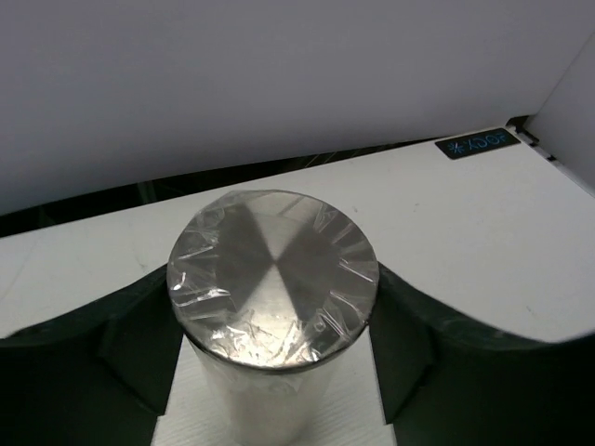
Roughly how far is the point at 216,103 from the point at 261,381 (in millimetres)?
275

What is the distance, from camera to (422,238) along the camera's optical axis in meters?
0.328

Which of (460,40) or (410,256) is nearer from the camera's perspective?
(410,256)

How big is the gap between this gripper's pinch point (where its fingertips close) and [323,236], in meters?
0.035

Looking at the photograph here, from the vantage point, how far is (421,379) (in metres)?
0.083

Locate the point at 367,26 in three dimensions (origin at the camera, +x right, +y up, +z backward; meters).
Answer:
(0.066, 0.172, -0.311)

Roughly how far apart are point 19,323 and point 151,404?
212 mm

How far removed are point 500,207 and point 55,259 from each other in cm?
40.5

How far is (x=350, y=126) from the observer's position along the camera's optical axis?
0.396 m

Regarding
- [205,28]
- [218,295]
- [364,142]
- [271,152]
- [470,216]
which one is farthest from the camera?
[364,142]

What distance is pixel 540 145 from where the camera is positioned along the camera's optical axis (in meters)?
0.476

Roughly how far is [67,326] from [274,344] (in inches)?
1.94

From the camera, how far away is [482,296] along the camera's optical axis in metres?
0.292

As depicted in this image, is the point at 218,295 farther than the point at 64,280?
No

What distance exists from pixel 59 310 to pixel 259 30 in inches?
10.21

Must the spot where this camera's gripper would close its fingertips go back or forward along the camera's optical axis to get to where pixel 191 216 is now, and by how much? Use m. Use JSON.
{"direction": "forward", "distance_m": 0.176}

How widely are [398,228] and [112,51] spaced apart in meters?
0.270

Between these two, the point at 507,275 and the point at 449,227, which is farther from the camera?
the point at 449,227

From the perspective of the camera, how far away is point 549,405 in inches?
1.86

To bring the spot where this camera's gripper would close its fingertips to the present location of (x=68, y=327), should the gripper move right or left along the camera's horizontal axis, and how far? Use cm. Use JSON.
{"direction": "left", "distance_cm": 4.2}

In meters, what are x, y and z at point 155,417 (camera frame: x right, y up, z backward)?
(-0.041, -0.058, -0.110)

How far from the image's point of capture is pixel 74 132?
0.979 ft

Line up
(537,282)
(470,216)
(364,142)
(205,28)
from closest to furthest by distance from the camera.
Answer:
1. (205,28)
2. (537,282)
3. (470,216)
4. (364,142)

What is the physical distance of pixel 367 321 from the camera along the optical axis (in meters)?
0.104

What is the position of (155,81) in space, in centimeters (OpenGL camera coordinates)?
(-10.7, 11.5, -28.7)

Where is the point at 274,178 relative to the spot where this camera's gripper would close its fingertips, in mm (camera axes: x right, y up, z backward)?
(-10, 64, -214)

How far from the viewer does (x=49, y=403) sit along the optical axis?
6.3 cm
